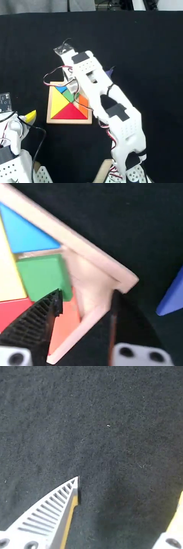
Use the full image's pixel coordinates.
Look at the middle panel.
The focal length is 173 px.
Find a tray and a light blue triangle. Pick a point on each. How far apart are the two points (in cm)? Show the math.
Tray: pixel (107, 265), depth ≈ 13.4 cm
Light blue triangle: pixel (25, 233), depth ≈ 12.2 cm
Offset across the image ≈ 6.4 cm
Depth offset = 13.4 − 12.2 = 1.2 cm
Straight-line distance = √(offset across the image² + depth offset²) = √(6.4² + 1.2²) = 6.5 cm
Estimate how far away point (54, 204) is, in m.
0.120
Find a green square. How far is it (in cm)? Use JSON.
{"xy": [44, 277], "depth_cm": 13.4}
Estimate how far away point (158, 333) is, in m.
0.165
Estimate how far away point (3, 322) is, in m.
0.161
